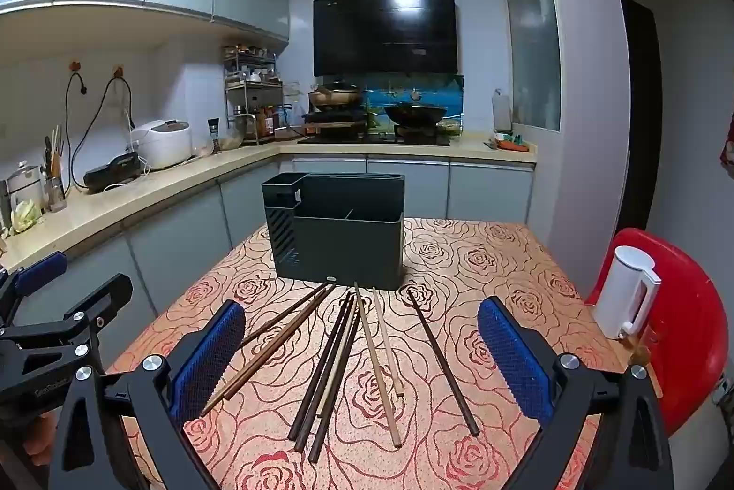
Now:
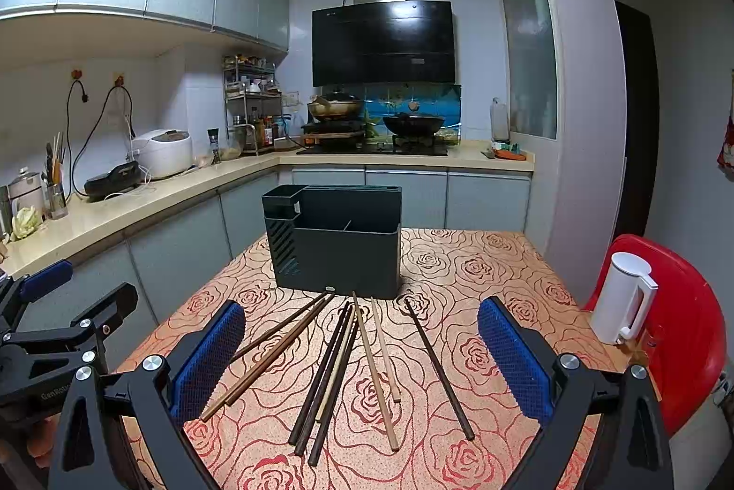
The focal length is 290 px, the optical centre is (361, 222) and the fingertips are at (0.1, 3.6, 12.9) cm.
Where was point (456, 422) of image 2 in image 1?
[460, 417]
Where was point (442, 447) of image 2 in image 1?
[446, 443]
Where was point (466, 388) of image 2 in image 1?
[470, 382]
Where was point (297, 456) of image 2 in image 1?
[297, 452]
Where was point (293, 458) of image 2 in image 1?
[293, 455]
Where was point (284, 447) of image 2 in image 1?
[283, 443]
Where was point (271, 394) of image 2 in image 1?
[271, 387]
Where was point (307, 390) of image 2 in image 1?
[308, 384]
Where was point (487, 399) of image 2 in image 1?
[491, 393]
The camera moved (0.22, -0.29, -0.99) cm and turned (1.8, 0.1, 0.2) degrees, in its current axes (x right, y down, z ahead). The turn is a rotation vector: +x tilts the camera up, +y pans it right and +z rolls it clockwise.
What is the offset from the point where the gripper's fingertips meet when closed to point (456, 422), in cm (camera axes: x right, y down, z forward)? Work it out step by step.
In image 1: (460, 417)
Lens distortion: too large to triangulate
Depth by eye: about 22.8 cm
Right of the camera: about 9.6 cm
Down from the camera: about 20.1 cm
From the fingertips = (right, down, depth) - fingertips = (9.6, 20.1, 22.8) - (0.1, 3.6, 12.9) = (9.5, 16.5, 9.9) cm
Between the fingers? no
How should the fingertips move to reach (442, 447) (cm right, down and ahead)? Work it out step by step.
In image 1: (446, 443)
Lens distortion: too large to triangulate
Depth by eye: about 20.2 cm
Right of the camera: about 7.6 cm
Down from the camera: about 21.1 cm
From the fingertips = (right, down, depth) - fingertips = (7.6, 21.1, 20.2) - (0.1, 3.6, 12.9) = (7.5, 17.5, 7.3) cm
Between the fingers? no
